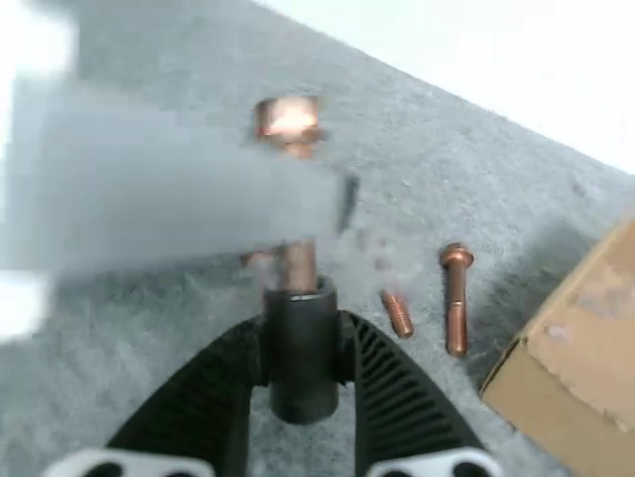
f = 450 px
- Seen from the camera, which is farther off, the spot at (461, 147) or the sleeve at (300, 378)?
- That would be the spot at (461, 147).
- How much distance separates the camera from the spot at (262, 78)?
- 47.3 centimeters.
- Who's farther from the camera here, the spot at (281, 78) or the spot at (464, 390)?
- I'd go with the spot at (281, 78).
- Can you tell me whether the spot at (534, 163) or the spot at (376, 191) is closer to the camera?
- Pretty sure it's the spot at (376, 191).
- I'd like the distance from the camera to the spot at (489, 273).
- Somewhere near 29.6 centimeters.
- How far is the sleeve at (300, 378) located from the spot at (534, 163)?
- Somewhere around 38.1 centimeters.
